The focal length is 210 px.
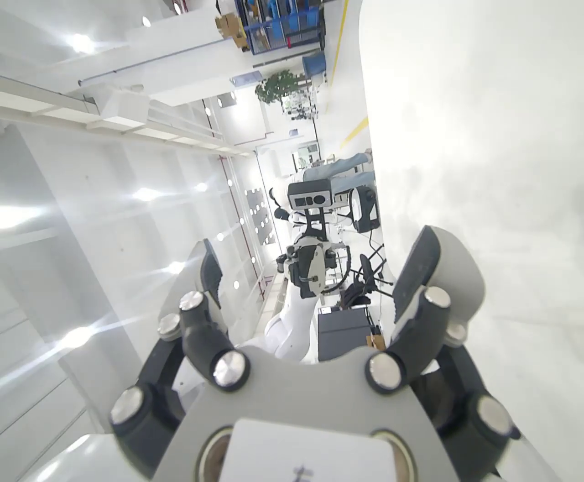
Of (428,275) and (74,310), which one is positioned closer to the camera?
(428,275)

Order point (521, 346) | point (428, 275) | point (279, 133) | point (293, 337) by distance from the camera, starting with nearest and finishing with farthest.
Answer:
1. point (428, 275)
2. point (521, 346)
3. point (293, 337)
4. point (279, 133)

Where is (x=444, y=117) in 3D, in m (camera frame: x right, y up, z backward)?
(0.149, 0.120, -0.224)

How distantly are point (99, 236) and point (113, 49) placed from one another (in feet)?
12.264

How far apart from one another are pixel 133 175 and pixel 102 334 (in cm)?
327.0

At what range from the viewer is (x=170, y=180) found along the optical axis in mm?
5281

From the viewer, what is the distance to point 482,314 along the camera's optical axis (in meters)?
0.218

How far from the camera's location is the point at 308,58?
420.8cm

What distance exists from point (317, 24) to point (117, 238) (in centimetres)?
562.4

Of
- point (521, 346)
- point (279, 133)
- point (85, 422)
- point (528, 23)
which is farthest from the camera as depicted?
point (279, 133)

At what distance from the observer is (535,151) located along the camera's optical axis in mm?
139

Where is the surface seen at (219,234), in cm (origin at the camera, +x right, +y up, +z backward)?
(-281.7, -29.7, -635.0)

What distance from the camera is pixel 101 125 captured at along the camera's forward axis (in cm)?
413.7

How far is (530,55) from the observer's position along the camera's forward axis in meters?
0.131

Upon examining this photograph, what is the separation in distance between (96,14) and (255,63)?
304.4cm

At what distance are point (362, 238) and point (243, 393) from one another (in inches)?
157.28

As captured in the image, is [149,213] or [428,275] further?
[149,213]

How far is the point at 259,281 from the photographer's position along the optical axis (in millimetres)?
7218

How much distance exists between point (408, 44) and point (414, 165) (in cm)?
15.9

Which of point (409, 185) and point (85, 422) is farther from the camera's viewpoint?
point (85, 422)

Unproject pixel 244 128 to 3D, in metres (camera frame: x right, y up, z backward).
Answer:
(-2.118, 3.153, -6.614)

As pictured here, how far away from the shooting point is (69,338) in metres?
3.452

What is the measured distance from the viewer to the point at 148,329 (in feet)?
14.024
